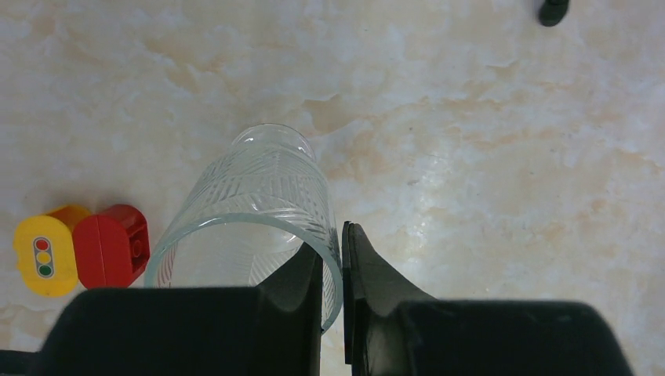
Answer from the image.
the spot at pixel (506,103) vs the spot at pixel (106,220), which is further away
The spot at pixel (506,103).
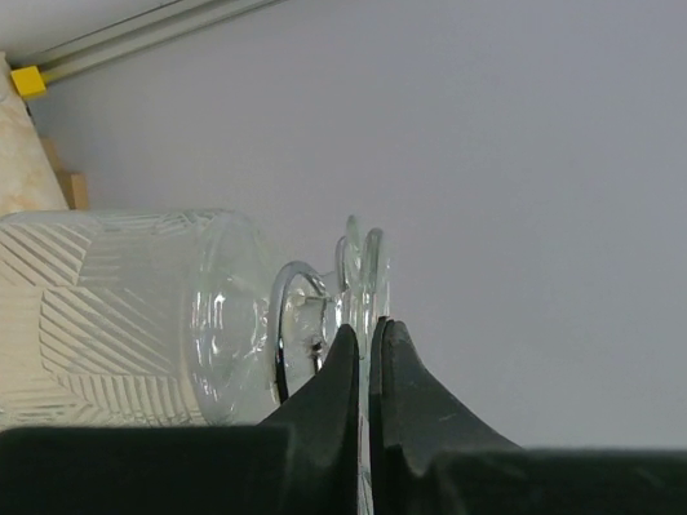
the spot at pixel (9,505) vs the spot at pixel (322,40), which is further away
The spot at pixel (322,40).
